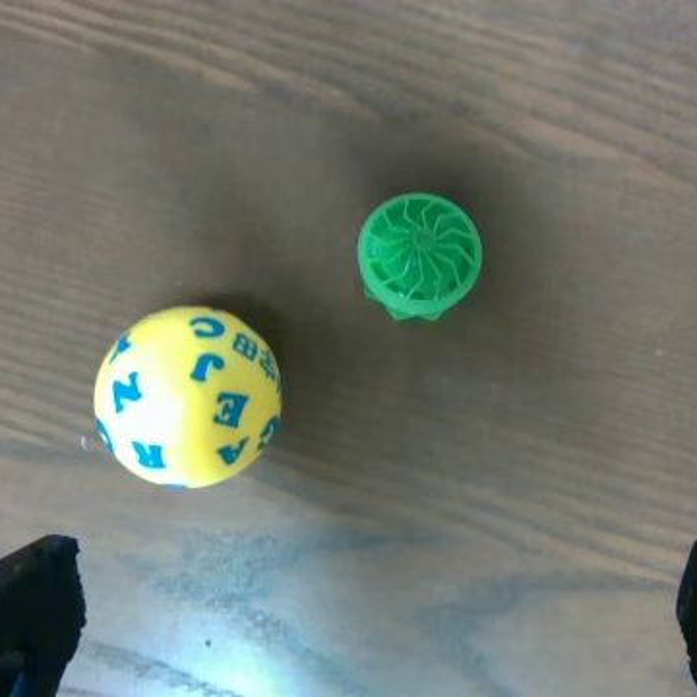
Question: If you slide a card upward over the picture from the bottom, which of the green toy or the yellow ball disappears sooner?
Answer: the yellow ball

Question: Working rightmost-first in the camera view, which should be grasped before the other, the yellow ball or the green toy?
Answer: the green toy

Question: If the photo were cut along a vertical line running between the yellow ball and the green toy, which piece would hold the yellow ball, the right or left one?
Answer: left

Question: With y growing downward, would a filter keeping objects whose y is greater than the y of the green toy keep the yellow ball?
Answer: yes

